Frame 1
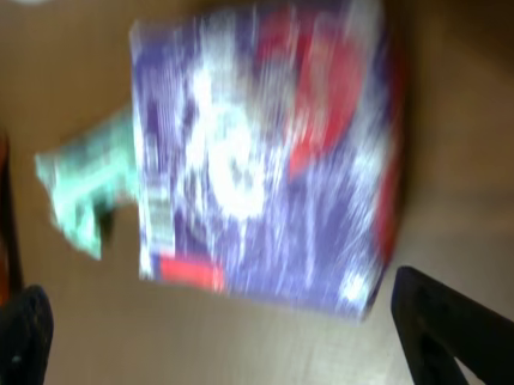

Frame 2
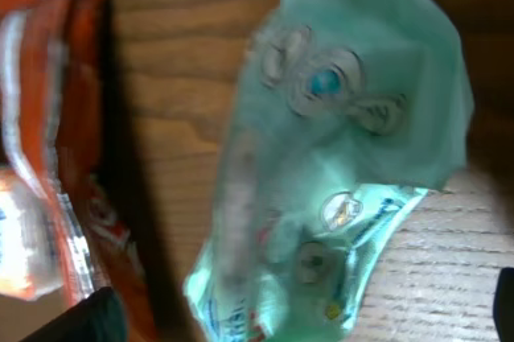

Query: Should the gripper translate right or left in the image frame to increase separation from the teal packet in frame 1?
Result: right
